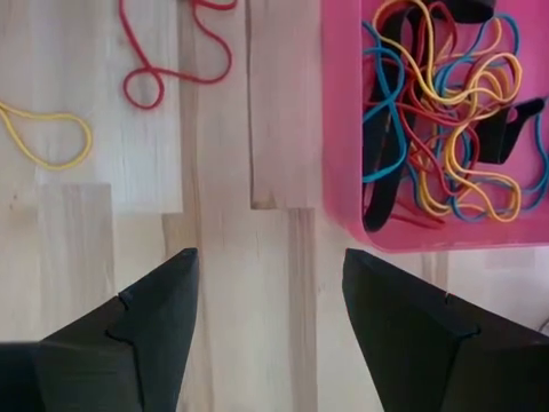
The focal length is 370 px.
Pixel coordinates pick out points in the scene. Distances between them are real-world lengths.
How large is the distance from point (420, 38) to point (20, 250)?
0.29 meters

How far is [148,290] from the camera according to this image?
0.247 ft

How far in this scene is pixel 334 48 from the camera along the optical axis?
24.3cm

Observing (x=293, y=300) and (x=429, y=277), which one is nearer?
(x=293, y=300)

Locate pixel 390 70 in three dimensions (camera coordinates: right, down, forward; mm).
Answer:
(75, -88, 248)

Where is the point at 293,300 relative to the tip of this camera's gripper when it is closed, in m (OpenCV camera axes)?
(0.011, 0.046, 0.147)

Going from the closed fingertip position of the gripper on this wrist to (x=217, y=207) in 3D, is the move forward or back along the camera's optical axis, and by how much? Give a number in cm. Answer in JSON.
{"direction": "forward", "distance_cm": 13.3}

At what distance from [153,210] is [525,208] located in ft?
0.89

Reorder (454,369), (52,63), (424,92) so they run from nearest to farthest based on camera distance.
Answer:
(454,369) → (52,63) → (424,92)

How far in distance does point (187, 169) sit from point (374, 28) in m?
0.16

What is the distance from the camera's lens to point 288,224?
254 mm

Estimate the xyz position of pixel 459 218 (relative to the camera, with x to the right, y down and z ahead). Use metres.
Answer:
(0.132, 0.009, 0.277)

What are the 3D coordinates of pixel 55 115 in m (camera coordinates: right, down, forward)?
(-0.134, -0.056, 0.215)

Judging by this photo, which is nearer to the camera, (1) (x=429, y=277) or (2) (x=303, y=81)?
(2) (x=303, y=81)

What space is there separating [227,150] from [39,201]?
0.396 ft

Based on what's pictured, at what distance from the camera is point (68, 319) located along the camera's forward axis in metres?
0.22

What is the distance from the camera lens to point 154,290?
2.98 inches

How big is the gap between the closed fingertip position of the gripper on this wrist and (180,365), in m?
0.04

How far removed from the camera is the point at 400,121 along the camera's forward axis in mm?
249

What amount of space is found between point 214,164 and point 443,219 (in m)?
0.17

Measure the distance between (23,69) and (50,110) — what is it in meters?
0.03

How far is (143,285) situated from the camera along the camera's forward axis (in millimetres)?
78

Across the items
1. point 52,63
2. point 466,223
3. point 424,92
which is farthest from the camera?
point 466,223

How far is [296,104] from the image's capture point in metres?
0.25

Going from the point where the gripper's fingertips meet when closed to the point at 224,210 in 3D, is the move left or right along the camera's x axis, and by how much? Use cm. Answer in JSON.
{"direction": "left", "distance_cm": 3.4}

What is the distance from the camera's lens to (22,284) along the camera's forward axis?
215 mm

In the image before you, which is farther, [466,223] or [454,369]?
[466,223]
